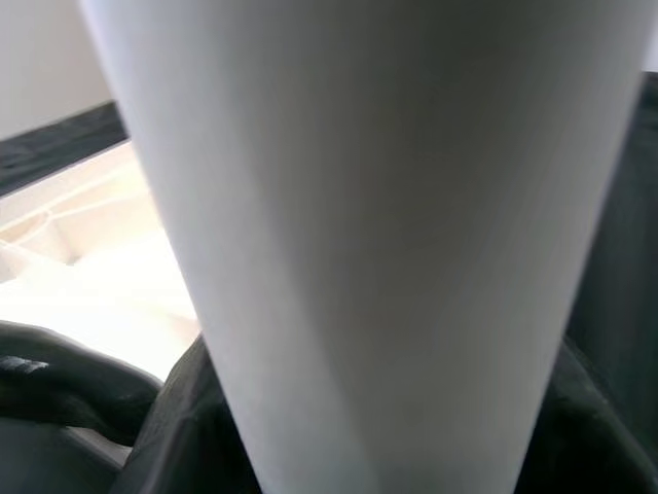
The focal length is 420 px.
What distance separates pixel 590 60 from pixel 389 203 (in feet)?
0.088

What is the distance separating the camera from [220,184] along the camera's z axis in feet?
0.171

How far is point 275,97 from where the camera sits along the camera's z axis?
46mm

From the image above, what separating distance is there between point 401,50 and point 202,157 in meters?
0.026

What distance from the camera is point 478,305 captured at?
0.054m

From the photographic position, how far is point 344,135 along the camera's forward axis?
46mm

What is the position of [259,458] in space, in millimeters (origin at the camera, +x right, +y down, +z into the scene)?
(-11, 34, 65)

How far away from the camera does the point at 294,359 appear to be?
0.060m

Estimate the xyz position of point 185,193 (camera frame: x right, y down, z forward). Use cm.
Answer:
(-1.9, -0.6, 5.5)

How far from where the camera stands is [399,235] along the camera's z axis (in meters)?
0.049

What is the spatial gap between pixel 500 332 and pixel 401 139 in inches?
1.20

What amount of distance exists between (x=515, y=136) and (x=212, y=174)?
36 mm

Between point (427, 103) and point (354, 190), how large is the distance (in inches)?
0.48

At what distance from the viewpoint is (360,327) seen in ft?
0.182

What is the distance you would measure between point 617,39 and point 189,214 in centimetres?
5.5

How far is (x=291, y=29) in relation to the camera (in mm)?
42

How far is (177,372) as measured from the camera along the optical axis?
68 mm

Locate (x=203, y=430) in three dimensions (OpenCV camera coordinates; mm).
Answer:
(-18, 28, 61)
